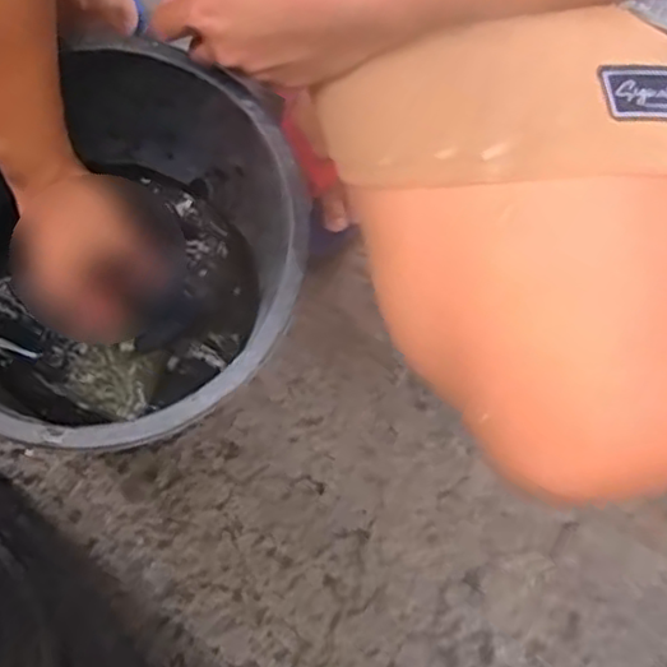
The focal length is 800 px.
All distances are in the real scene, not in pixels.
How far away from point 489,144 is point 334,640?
421 millimetres

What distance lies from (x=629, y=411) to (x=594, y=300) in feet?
0.17

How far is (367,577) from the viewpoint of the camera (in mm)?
672

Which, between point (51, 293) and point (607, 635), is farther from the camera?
point (607, 635)

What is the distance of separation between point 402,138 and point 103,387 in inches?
13.38

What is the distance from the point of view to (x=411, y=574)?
0.68 metres

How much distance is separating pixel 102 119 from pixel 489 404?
378 millimetres

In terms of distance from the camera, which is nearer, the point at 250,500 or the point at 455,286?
the point at 455,286

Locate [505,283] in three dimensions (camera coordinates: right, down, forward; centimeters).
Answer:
(7.8, -2.6, 39.3)

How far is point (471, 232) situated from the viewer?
15.70 inches

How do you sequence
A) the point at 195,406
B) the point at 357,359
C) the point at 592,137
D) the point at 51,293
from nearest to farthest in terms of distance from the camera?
the point at 592,137
the point at 195,406
the point at 51,293
the point at 357,359

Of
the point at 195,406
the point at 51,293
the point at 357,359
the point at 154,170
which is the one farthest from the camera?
the point at 357,359

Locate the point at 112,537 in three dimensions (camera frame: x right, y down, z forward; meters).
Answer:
(-0.178, 0.158, 0.643)

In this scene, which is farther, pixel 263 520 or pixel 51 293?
pixel 263 520

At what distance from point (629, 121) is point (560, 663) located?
0.45m

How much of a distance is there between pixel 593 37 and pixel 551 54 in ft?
0.07

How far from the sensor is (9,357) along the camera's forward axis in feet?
2.05

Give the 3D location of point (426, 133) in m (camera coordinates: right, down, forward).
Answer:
(0.046, -0.105, 0.410)

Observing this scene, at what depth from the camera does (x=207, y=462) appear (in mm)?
672

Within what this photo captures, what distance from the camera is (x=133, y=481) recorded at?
655 mm

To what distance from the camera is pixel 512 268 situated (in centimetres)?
39.2

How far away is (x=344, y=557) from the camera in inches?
26.51

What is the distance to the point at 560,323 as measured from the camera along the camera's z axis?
1.266 ft
